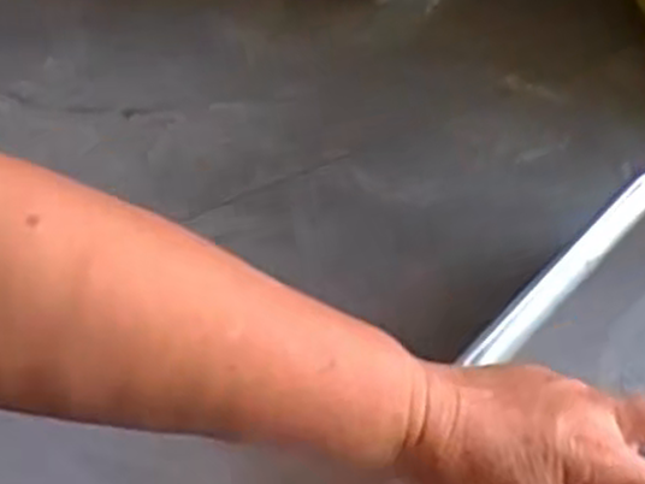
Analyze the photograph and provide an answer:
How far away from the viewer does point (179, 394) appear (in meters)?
0.348

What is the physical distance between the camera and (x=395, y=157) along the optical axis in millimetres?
881

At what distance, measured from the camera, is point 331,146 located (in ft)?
2.924

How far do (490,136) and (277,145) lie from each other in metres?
0.206

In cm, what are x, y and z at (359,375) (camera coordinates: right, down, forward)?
(1.5, 5.3, 38.5)

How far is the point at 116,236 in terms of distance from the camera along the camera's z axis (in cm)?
34.5

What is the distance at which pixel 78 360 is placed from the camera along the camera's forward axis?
332mm

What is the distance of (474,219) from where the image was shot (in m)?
0.851

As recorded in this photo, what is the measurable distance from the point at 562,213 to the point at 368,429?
50.6 centimetres

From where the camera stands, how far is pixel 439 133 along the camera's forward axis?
0.885 meters

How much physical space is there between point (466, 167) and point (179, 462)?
0.367 meters

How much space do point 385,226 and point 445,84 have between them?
165 mm

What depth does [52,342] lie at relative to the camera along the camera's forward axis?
1.068 feet

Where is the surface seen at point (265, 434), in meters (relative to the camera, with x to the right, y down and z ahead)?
(-0.023, 0.074, 0.374)

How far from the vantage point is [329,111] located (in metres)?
0.911

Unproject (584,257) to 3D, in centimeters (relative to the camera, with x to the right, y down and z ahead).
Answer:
(18.8, 0.9, 67.0)

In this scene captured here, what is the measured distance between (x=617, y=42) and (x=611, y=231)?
32.7cm
